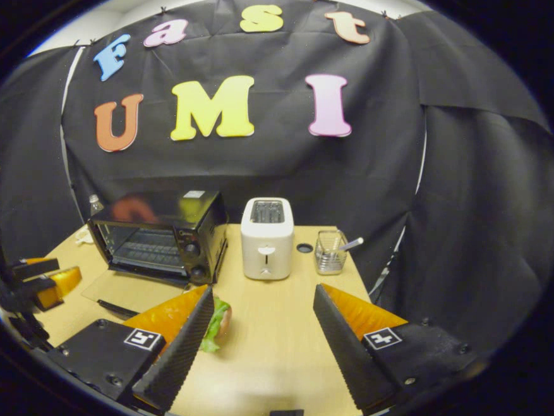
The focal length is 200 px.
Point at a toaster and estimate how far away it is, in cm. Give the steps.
Pixel: (267, 220)
Edge pixels: (240, 238), (293, 238)
Size in the image = 293 - 240 = 53 px
Physical size ~ 11.1 cm
Distance = focal length * physical size / size in the image = 200 * 11.1 / 53 = 41.9 cm
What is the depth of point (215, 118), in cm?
69.4
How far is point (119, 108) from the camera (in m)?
0.673
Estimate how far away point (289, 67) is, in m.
0.582
